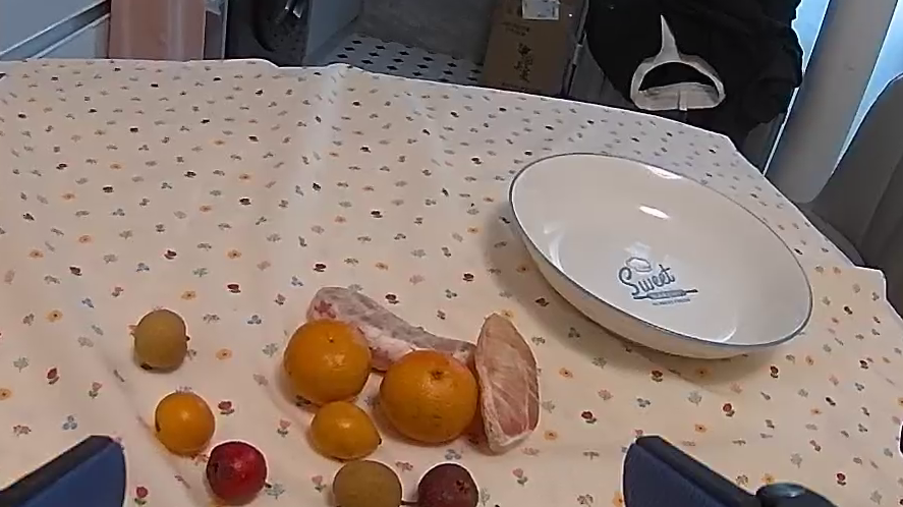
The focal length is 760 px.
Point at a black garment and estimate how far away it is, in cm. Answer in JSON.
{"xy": [728, 7], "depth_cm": 124.3}
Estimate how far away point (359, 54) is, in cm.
275.3
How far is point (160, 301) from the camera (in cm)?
38.2
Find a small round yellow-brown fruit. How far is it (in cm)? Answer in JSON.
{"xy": [162, 334], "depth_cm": 33.7}
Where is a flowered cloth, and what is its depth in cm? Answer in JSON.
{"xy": [94, 195], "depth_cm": 45.0}
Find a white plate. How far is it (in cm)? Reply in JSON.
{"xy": [654, 256], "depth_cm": 49.3}
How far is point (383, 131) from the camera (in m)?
0.589
